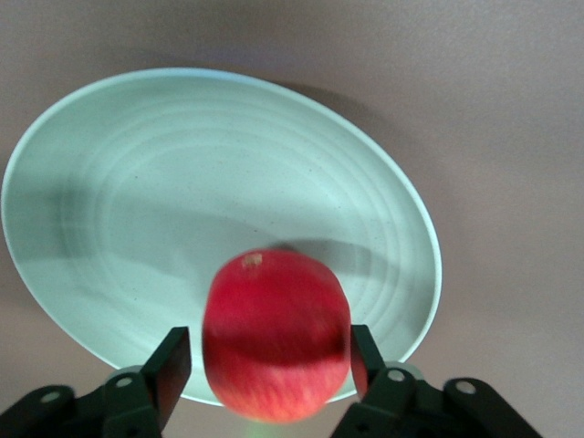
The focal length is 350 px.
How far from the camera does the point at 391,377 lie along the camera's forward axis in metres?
0.116

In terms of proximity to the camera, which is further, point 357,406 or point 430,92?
point 430,92

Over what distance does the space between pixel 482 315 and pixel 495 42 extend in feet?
0.474

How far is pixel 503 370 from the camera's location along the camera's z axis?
0.224 metres

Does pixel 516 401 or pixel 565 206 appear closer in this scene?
pixel 565 206

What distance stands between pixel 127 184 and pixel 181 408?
0.717ft

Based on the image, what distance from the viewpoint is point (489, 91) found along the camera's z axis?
0.139m

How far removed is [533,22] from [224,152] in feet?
0.421

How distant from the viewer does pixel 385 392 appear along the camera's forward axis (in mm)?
107

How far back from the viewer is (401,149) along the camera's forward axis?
15.5 centimetres

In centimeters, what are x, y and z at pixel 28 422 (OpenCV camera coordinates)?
(-7.2, 5.5, 9.5)

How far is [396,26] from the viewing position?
130 millimetres

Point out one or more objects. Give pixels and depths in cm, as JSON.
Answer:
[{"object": "pomegranate", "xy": [276, 333], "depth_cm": 13.2}]

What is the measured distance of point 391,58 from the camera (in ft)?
0.448

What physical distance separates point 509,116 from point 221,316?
5.62 inches

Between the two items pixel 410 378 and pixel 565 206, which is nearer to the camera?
pixel 410 378

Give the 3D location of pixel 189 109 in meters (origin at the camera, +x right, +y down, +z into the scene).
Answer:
(-0.044, -0.047, 0.148)

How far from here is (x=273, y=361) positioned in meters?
0.129
